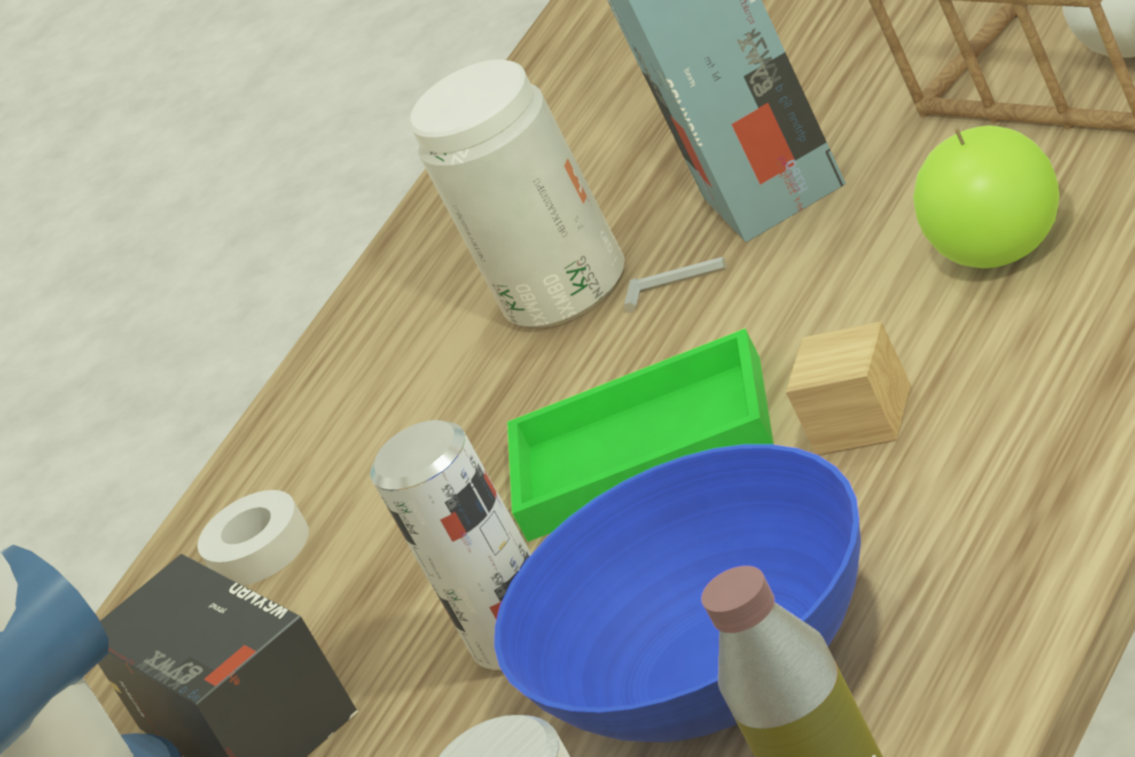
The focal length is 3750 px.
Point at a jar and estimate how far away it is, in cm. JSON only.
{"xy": [516, 194], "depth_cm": 216.0}
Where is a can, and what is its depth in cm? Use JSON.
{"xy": [452, 526], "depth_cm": 190.1}
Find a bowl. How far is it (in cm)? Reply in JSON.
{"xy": [651, 575], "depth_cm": 192.9}
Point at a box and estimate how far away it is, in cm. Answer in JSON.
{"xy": [221, 667], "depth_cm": 193.9}
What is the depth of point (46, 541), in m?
4.002
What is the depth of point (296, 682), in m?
1.956
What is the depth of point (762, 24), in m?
2.144
